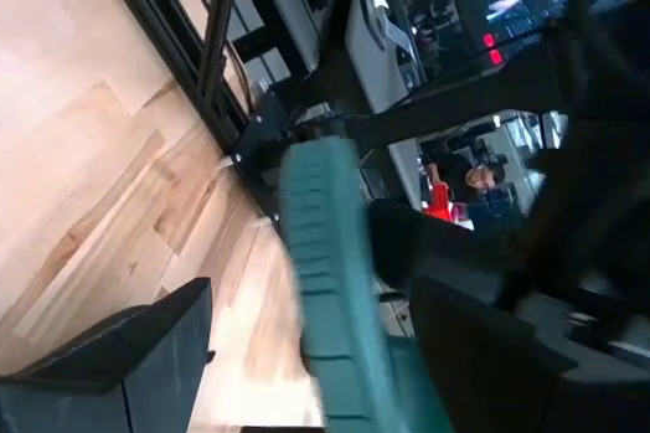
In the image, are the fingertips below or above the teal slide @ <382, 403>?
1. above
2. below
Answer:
1. above
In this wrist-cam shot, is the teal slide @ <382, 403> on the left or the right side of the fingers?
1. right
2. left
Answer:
1. right
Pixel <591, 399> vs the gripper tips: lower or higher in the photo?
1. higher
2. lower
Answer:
2. lower
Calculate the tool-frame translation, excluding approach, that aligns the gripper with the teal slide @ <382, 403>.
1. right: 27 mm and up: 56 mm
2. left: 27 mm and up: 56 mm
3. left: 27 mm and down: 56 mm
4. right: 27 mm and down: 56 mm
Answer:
4. right: 27 mm and down: 56 mm
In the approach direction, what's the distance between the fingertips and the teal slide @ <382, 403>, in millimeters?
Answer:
17 mm
